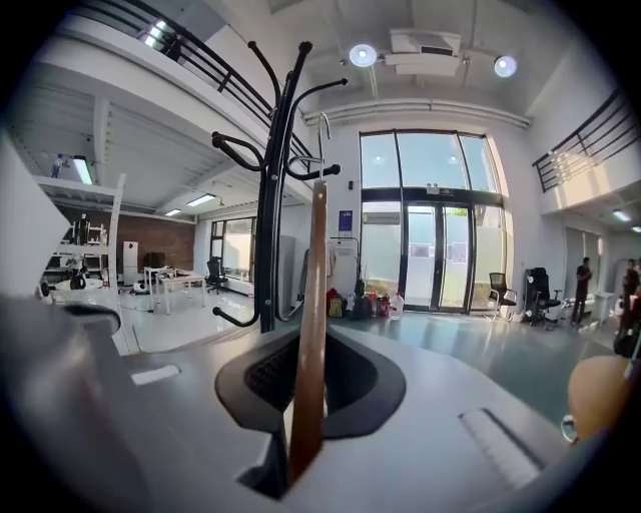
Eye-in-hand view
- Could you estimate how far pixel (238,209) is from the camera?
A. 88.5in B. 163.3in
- B.
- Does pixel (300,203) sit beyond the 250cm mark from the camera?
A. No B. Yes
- B.
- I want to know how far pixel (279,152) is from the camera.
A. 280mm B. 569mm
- A.
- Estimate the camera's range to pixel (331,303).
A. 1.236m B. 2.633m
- B.
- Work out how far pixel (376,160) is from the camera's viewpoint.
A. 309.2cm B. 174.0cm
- A.
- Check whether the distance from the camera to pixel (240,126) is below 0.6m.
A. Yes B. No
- B.
